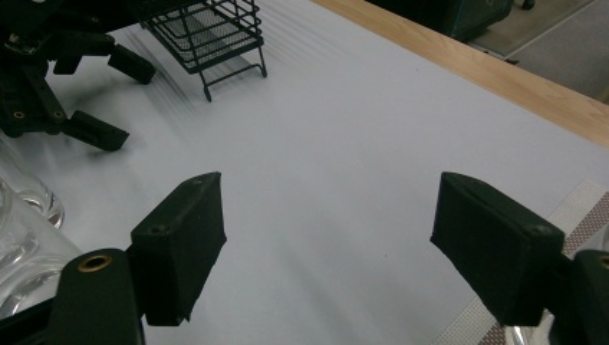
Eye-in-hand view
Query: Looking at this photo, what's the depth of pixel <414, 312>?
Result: Approx. 6.7 inches
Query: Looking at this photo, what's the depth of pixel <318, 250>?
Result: Approx. 7.8 inches
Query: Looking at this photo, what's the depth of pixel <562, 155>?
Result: Approx. 9.3 inches
